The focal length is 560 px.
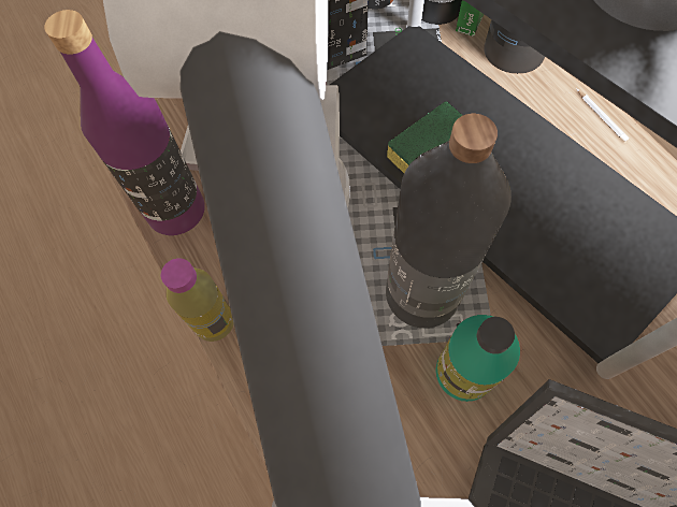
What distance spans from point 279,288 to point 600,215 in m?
0.526

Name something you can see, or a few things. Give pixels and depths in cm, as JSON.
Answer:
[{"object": "bottle", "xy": [197, 300], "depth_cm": 54.0}, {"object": "pencil", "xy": [603, 116], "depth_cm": 75.0}]

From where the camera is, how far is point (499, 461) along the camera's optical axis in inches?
22.41

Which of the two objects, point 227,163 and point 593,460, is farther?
point 593,460

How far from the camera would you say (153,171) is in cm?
57.6

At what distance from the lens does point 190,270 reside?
0.517m

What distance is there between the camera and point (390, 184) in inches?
28.39

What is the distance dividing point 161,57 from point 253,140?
0.247 ft

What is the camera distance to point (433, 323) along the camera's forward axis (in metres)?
0.628

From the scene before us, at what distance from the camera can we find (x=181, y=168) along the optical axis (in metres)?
0.617

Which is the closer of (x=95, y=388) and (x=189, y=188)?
(x=189, y=188)

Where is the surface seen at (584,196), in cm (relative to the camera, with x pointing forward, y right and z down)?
(69.0, 30.4, -7.1)

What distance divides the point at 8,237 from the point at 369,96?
1.120 metres

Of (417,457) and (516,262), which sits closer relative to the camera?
(417,457)

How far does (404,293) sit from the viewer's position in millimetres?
571

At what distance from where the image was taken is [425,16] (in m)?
0.827

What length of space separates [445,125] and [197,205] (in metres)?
0.325

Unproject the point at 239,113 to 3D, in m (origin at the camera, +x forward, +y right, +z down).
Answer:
(0.298, -0.053, -0.075)
